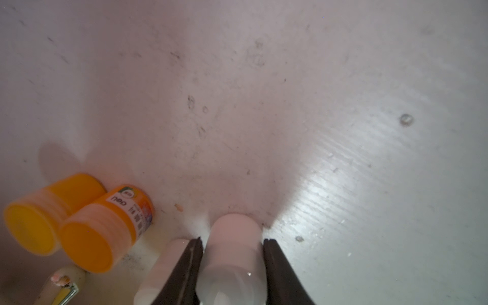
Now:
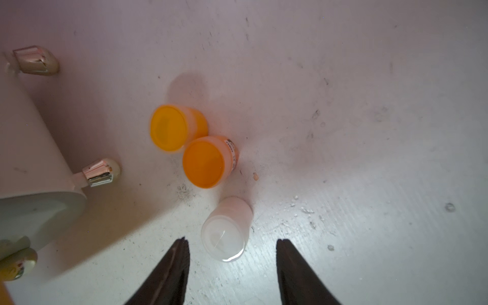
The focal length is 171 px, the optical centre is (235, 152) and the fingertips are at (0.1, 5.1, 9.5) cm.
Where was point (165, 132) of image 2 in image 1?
[30, 236]
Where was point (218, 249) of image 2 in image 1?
out of view
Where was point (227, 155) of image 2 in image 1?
[111, 219]
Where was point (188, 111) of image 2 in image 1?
[46, 193]
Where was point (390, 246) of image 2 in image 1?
[361, 203]
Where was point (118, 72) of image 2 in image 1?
out of view
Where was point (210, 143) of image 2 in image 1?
[75, 222]
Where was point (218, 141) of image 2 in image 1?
[94, 208]
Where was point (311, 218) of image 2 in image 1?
[260, 219]
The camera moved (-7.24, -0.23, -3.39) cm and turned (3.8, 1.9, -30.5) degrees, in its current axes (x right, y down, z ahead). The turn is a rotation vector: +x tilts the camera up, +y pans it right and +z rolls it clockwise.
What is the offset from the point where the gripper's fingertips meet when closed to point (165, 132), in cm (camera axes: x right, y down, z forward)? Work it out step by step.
Same point in image 1: (30, 236)
Lens distortion: small
With the camera's turn undone = (30, 236) rotated by (-3.8, -1.9, 30.5) degrees = (-6, 128)
Disparity in x = -6 - 165 = -171 px
Pixels from centre = -6 - 235 = -241 px
Depth = (focal length * move right - pixels from centre * move ahead) / disparity = (171 * (-7.24) - (-241) * (-3.39)) / (-171) = (-1238.04 - 816.99) / (-171) = -2055.03 / (-171) = 12.0 cm
Right of the camera = (x - centre x) * depth / focal length = (165 - 235) * 12.0 / 171 = -4.9 cm
Down from the camera = (y - centre y) * depth / focal length = (132 - 152) * 12.0 / 171 = -1.4 cm
Offset = (right, down, depth) - fingertips = (-4.9, -1.4, 12.0) - (0.1, 5.1, 9.5) = (-5.0, -6.5, 2.5) cm
Between the fingers? no
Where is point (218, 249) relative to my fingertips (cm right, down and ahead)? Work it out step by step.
Same point in image 1: out of view, so can't triangulate
Depth ≈ 12.3 cm
Right of the camera ≈ -1.2 cm
Down from the camera ≈ 6.6 cm
Offset = (right, down, depth) - fingertips = (-1.2, 6.6, 12.3) - (0.1, 5.1, 9.5) = (-1.3, 1.5, 2.8) cm
Between the fingers? no
